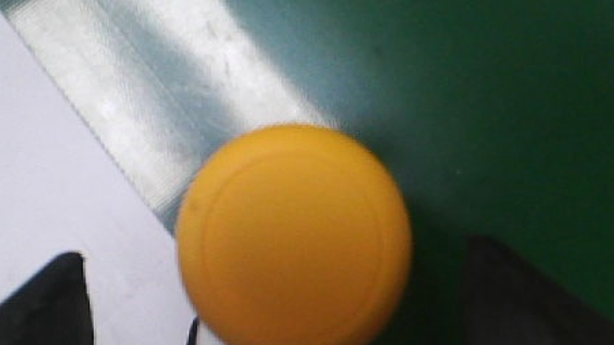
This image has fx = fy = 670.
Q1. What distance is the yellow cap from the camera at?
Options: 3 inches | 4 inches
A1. 4 inches

